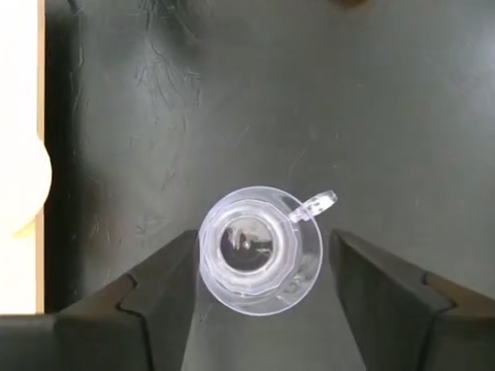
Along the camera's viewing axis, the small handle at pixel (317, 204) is 0.283 meters out.
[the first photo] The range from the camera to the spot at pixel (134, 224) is 0.264 meters.
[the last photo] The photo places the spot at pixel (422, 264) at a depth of 0.285 meters.
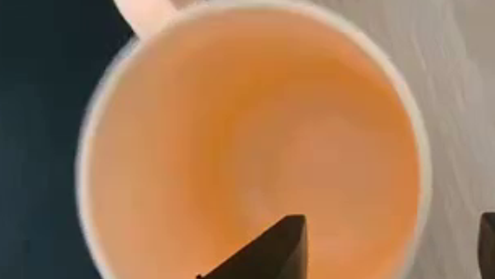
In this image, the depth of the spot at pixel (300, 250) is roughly 0.093 meters.
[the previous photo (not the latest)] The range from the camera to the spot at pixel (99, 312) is 0.059 meters.
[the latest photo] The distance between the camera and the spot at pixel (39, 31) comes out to 0.246 meters.
